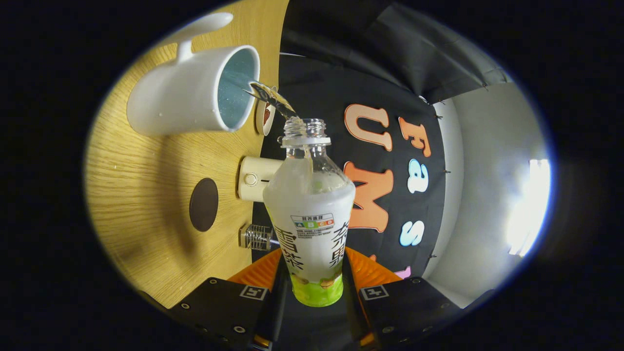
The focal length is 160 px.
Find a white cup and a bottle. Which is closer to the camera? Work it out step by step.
White cup: pixel (206, 105), depth ≈ 4.5 cm
Bottle: pixel (308, 194), depth ≈ 8.0 cm
Compare the depths: 4.5 < 8.0
Answer: white cup
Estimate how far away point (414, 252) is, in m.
0.825
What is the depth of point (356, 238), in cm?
68.5
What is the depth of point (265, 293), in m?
0.063
